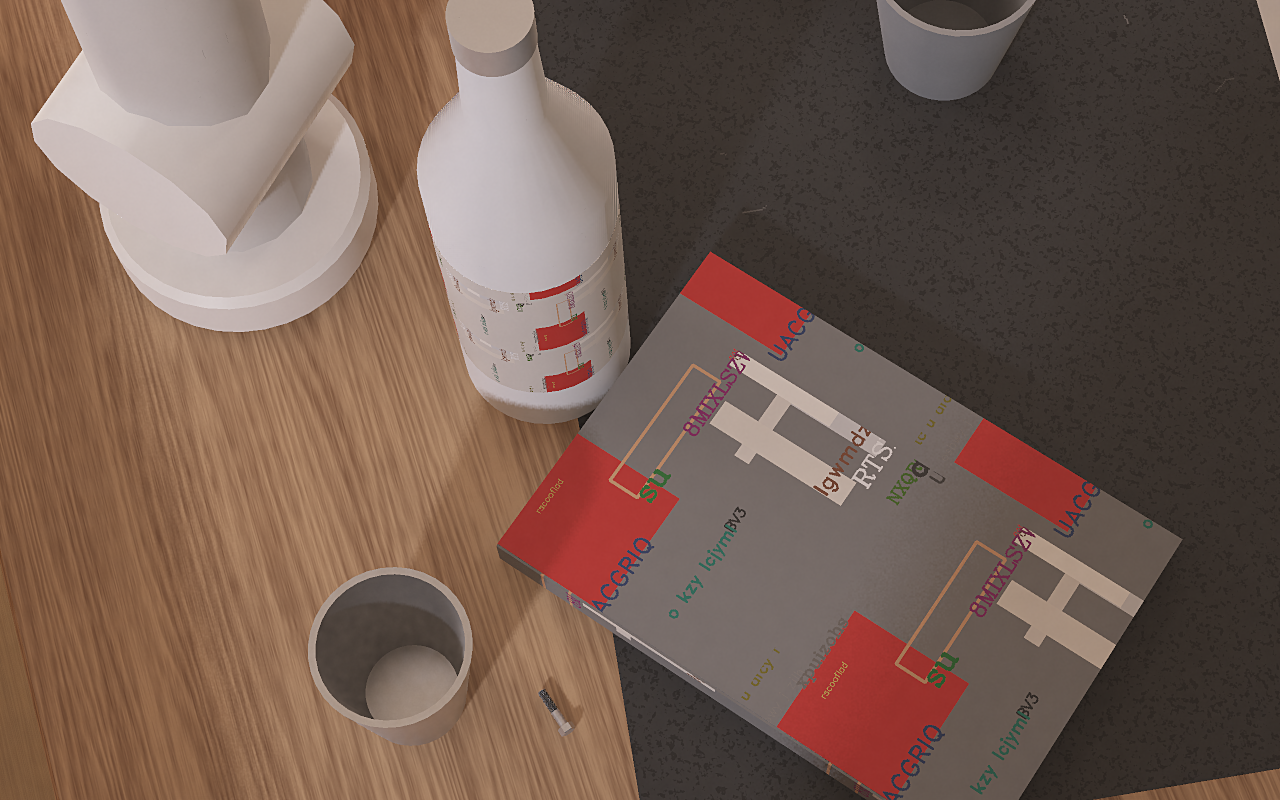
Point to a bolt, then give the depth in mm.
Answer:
(556, 714), 1016 mm

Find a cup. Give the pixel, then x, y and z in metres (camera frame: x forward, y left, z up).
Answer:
(393,654), at (1.029, 0.107, -0.110)

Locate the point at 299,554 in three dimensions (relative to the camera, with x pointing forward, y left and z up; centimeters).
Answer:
(105.0, 15.1, -6.8)

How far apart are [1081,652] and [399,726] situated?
290 millimetres

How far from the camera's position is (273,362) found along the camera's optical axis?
1082 millimetres

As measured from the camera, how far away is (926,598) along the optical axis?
1015 millimetres

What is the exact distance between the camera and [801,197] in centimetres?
110.4

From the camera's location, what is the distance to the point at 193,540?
1.054 m

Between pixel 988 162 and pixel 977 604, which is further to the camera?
pixel 988 162

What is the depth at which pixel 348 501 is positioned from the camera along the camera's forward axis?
3.471 ft

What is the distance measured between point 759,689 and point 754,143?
0.267m

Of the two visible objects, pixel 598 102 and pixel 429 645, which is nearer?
pixel 429 645

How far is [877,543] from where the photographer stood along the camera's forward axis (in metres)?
1.024

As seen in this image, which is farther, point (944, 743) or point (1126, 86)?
point (1126, 86)

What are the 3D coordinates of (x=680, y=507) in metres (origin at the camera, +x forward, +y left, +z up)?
(1.032, -0.018, -0.047)

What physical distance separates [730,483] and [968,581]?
11.1 cm

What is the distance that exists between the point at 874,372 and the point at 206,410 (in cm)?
30.1

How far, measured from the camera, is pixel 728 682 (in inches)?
39.53

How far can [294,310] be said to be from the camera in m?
1.077
